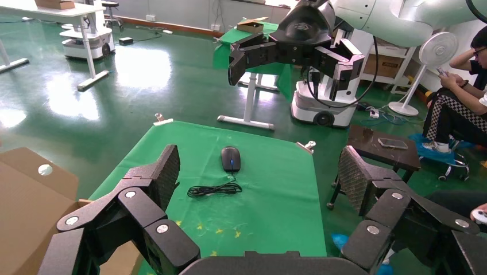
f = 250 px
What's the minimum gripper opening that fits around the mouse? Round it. 5 cm
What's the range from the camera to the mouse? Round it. 76 cm
